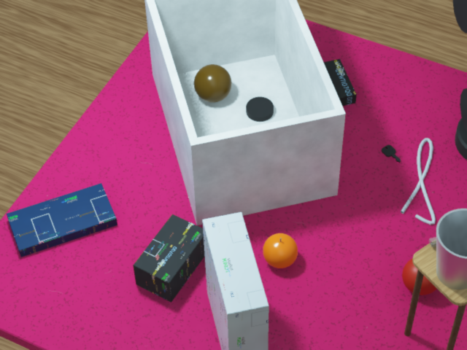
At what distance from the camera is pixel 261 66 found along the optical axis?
214.3 centimetres

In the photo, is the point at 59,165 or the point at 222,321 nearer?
the point at 222,321

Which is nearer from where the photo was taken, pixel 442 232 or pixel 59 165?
pixel 442 232

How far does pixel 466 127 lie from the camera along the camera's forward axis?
196.3 cm

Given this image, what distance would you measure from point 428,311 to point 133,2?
6.376 feet

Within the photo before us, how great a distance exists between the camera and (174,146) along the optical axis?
2.00 m

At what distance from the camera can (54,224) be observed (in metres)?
1.89

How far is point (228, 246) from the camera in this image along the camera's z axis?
1625mm

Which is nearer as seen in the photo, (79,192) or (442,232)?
(442,232)

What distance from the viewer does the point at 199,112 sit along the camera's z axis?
6.791 feet

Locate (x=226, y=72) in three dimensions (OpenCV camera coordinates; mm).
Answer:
(-13, -194, 2051)

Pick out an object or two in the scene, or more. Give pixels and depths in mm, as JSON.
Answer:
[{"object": "box", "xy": [170, 258], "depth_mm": 1793}]

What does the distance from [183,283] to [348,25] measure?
1734 millimetres

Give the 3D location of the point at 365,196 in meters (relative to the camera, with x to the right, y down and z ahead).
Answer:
(0.238, 0.039, 1.943)

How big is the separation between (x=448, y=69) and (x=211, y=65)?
47.3cm

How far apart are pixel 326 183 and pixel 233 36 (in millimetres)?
376

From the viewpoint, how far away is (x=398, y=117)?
2.06 metres

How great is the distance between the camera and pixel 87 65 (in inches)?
129.23
